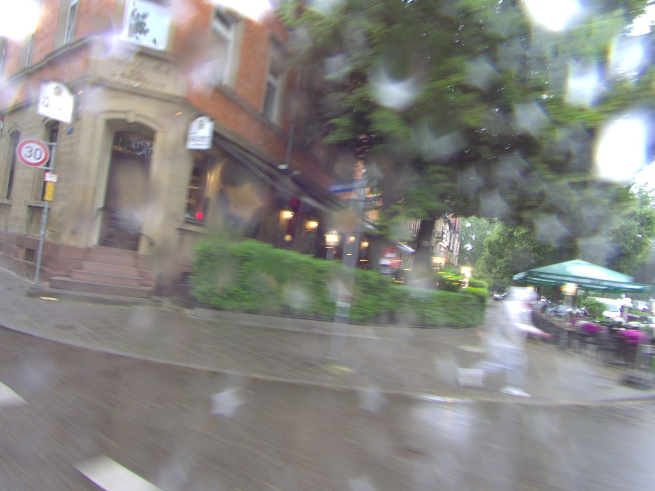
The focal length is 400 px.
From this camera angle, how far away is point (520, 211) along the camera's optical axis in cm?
1115

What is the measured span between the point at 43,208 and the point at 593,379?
42.2 feet

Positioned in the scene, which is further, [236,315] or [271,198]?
[271,198]

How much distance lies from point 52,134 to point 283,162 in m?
7.22

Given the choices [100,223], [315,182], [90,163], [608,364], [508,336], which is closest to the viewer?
[508,336]

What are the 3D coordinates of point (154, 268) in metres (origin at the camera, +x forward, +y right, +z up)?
(9.19, -4.01, -0.51)

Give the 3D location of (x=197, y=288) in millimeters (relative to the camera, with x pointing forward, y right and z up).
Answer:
(8278, -2704, -871)

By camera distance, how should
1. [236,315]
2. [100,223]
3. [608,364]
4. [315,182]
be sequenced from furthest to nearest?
1. [315,182]
2. [608,364]
3. [100,223]
4. [236,315]

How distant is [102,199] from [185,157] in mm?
2204

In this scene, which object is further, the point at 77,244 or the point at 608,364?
the point at 608,364

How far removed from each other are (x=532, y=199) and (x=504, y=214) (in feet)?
3.98

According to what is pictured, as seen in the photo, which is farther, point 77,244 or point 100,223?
point 100,223

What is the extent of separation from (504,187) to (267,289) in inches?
267

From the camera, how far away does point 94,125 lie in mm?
8935

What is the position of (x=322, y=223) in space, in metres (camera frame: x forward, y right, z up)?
(18.88, -0.24, 0.99)

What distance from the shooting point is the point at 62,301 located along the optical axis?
309 inches

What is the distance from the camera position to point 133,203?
9859 mm

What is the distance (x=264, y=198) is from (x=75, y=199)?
594cm

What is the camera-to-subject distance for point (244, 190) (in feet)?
40.3

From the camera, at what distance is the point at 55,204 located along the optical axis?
9.12 m

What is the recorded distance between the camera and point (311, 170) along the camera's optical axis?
654 inches

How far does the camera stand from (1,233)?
1135 cm

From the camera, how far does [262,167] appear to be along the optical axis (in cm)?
1194
